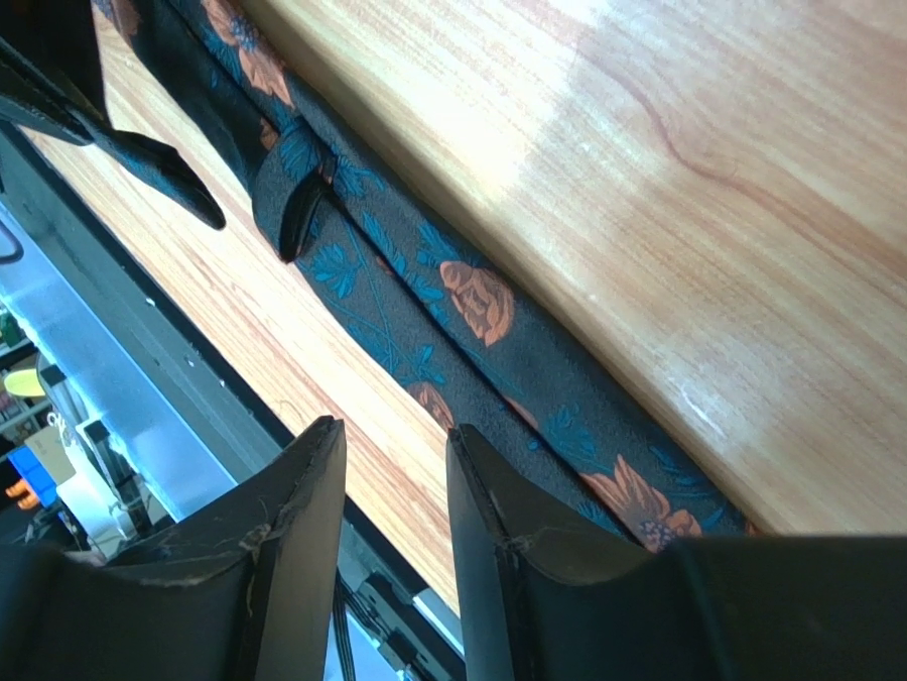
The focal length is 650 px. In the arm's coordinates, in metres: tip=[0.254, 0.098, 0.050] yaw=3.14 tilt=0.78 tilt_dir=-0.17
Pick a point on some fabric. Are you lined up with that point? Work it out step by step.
Fabric: at (455, 331)
Going straight down, the gripper lands at: (482, 363)
Error right in the picture ≈ -0.009 m
Error up in the picture ≈ 0.005 m
Picture right, in the arm's axes = (cos(yaw), sin(yaw)) = (cos(3.14), sin(3.14)) = (-1.000, 0.002)
Picture up, in the arm's axes = (-sin(yaw), cos(yaw)) = (-0.002, -1.000)
Move = error right · picture right + error up · picture up = -0.009 · (-1.000, 0.002) + 0.005 · (-0.002, -1.000) = (0.009, -0.005) m
Goal = tip + move = (0.254, 0.098) + (0.009, -0.005) = (0.263, 0.093) m
Distance to move = √(0.009² + (-0.005)²) = 0.010 m
Lined up (within 0.02 m)? 0.010 < 0.02, so yes
